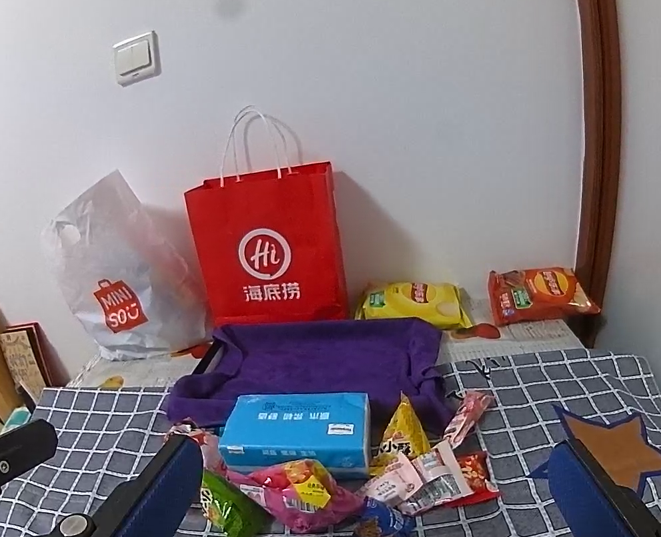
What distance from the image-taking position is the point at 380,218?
0.713 metres

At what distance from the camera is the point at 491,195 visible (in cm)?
68.1

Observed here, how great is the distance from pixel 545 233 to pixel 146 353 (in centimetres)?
76.6

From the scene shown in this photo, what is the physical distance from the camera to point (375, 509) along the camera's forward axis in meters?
0.315

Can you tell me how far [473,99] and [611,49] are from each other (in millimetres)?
270

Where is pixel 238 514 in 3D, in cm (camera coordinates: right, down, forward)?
(-9.1, 22.1, 32.3)

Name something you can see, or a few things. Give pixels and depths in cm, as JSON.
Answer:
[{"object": "magenta packet", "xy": [301, 495], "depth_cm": 30.8}, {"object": "green packet", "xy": [227, 509], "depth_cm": 32.3}, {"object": "purple cloth-covered tray", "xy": [314, 358], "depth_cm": 61.2}, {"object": "blue tissue box", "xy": [297, 428], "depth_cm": 39.4}]

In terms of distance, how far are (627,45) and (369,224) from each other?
56.1cm

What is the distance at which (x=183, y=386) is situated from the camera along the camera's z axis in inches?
20.58

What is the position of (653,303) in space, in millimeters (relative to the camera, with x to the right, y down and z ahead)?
(500, 39, 497)

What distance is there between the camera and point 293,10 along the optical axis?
0.581m

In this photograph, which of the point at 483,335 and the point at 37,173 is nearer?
the point at 483,335

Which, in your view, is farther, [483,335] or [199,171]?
[199,171]

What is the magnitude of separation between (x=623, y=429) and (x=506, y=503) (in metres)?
0.192

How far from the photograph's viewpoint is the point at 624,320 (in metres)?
0.586

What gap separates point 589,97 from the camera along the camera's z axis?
57.0 centimetres

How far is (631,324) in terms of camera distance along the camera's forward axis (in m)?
0.562
